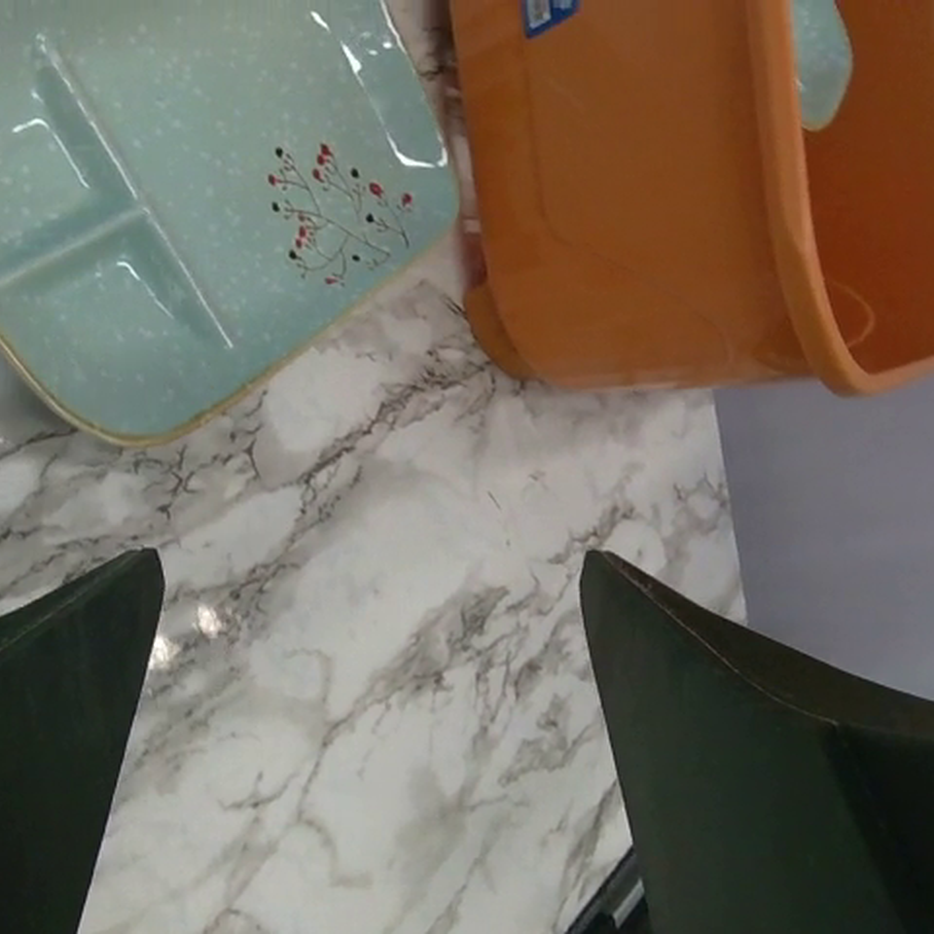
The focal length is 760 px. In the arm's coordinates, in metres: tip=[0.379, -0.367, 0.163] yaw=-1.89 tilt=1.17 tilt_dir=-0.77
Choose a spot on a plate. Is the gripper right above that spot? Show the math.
Plate: at (156, 189)
Going straight down, the gripper lands at: (76, 566)
Offset right in the picture ≈ 0.020 m
Offset up in the picture ≈ 0.132 m
Picture right, in the arm's axes = (cos(yaw), sin(yaw)) = (cos(-1.89), sin(-1.89)) = (-0.314, -0.949)
Picture up, in the arm's axes = (-sin(yaw), cos(yaw)) = (0.949, -0.314)
Move = offset right * picture right + offset up * picture up = 0.020 * (-0.314, -0.949) + 0.132 * (0.949, -0.314) = (0.119, -0.060) m
Goal = tip + move = (0.379, -0.367) + (0.119, -0.060) = (0.498, -0.427) m
Length of the move = sqrt(0.119^2 + (-0.060)^2) = 0.133 m
Lined up (within 0.02 m)? 0.133 >= 0.02, so no
